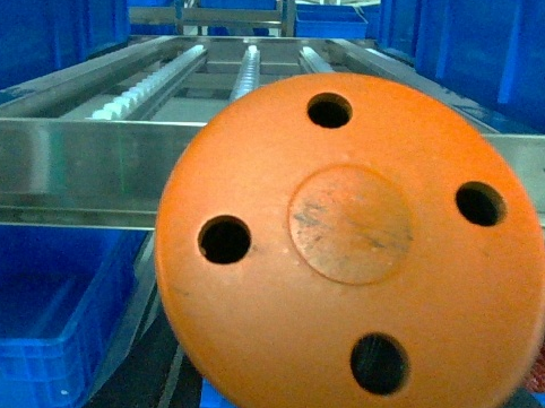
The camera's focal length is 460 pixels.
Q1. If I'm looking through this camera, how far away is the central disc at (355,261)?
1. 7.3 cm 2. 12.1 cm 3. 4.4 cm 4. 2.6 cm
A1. 1

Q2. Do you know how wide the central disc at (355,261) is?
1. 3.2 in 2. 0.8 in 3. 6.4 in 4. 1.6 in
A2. 2

